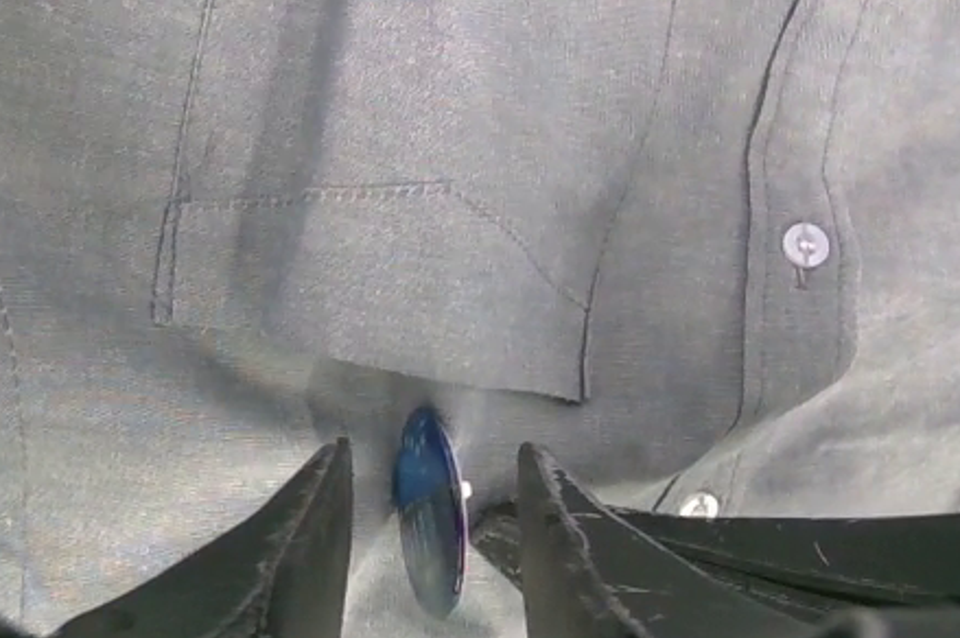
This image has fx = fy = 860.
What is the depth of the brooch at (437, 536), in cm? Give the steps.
Physical size ≈ 4.1 cm
Opposite edges: (415, 409), (450, 609)
Size in pixels = sqrt((450 - 415)^2 + (609 - 409)^2) = 203 px
Depth = focal length * physical size / size in pixels = 860 * 4.1 / 203 = 17.4 cm
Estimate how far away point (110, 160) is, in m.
0.141
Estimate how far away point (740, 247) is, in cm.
21.9
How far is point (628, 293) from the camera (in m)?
0.206
